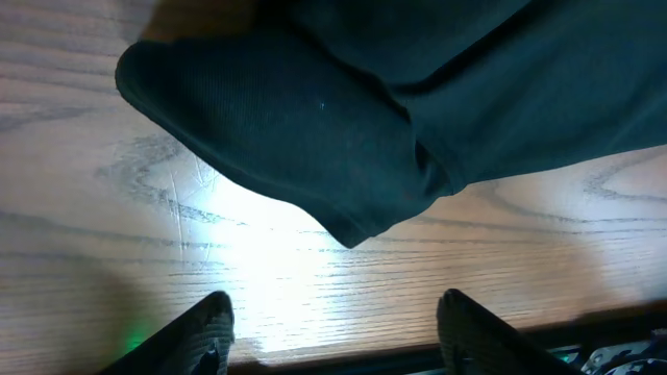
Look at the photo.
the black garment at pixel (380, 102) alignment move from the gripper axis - Right 2.2 centimeters; up 3.8 centimeters.
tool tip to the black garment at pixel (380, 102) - 10.0 centimeters.
